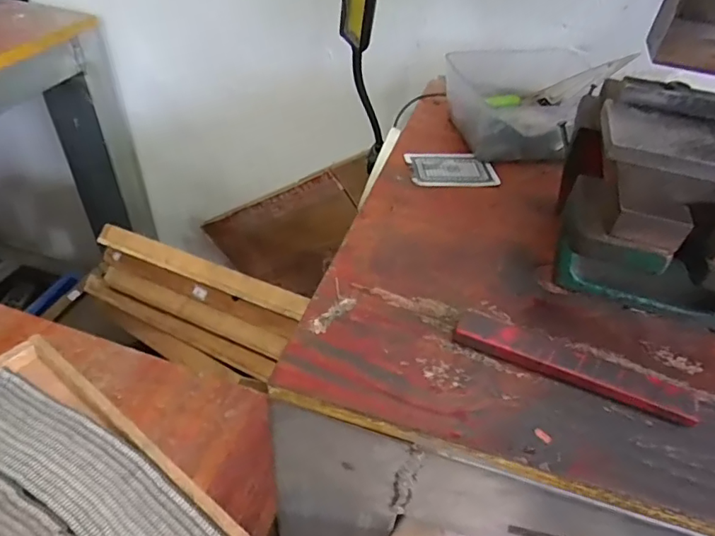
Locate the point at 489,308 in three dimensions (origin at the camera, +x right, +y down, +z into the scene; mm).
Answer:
(96, 30, 371)

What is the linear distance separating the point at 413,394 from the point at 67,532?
33.0 centimetres

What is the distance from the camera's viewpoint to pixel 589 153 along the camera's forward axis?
1.303ft

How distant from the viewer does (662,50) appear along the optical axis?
30.9 cm

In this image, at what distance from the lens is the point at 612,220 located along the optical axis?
0.307m

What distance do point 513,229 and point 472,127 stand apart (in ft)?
0.425

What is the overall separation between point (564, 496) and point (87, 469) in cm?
40.6

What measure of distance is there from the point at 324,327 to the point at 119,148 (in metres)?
0.722

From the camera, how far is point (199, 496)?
45.6 centimetres

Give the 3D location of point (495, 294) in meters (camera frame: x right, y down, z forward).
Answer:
(0.104, 0.020, 0.384)

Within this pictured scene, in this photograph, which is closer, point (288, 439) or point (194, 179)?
point (288, 439)

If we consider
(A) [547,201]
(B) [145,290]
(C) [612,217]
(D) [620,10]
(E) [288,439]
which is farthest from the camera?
(B) [145,290]

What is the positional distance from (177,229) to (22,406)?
0.573 meters

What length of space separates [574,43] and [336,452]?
0.543m

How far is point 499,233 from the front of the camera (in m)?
0.443

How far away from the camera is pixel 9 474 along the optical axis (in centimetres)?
46.4

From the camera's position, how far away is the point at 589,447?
29.4 centimetres

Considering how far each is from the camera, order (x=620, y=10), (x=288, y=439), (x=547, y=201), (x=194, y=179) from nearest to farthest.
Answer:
(x=288, y=439) < (x=547, y=201) < (x=620, y=10) < (x=194, y=179)

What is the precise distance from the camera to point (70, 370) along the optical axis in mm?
541

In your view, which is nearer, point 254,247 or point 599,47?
point 599,47

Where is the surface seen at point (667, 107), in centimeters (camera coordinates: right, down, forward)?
(22.6, -11.7, 36.9)

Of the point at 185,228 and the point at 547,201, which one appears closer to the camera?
the point at 547,201

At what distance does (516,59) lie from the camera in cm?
57.7
